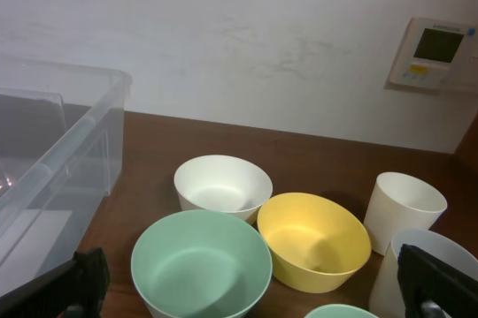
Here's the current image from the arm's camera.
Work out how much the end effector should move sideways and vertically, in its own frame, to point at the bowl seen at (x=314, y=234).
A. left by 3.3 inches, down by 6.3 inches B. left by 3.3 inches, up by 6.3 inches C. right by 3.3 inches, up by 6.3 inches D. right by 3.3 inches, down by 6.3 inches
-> D
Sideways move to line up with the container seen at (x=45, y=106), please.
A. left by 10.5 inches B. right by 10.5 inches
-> A
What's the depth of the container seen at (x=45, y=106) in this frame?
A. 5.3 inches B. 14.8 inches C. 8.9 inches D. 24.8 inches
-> B
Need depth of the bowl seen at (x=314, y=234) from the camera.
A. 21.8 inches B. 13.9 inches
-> B
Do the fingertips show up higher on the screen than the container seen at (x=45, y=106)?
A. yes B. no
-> B
